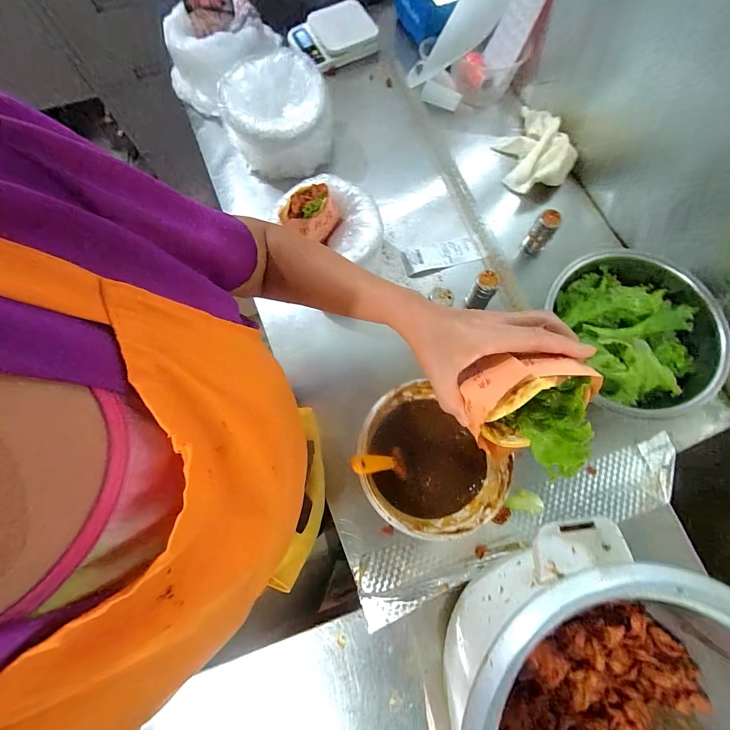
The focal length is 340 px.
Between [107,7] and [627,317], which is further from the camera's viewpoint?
[107,7]

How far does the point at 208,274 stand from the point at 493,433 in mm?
265

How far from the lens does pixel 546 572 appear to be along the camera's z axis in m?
0.330

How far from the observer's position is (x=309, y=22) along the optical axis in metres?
0.830

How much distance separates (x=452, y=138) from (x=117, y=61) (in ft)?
3.270

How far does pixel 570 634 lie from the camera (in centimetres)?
36.4

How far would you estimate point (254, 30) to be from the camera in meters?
0.745

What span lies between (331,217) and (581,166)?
1.721 feet

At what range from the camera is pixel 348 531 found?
531 mm

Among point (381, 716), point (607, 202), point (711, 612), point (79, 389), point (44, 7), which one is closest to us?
point (79, 389)

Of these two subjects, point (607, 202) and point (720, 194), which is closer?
point (720, 194)

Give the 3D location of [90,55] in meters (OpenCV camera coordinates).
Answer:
(-0.768, -0.869, 1.033)

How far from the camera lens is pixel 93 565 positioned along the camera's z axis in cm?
16.9

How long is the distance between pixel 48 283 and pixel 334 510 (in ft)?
1.568

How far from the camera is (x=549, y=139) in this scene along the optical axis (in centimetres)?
67.3

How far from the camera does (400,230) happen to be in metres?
0.709

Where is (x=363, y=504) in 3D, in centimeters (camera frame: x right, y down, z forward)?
(-0.1, 22.8, 55.3)

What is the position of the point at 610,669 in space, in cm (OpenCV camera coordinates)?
(28.0, 34.6, 36.8)

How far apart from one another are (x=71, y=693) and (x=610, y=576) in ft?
1.232

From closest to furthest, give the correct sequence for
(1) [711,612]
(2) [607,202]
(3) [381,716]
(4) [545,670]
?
(1) [711,612] < (4) [545,670] < (3) [381,716] < (2) [607,202]

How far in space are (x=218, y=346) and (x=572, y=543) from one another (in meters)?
0.384

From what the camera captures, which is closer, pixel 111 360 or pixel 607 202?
pixel 111 360

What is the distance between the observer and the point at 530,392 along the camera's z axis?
24.8 cm
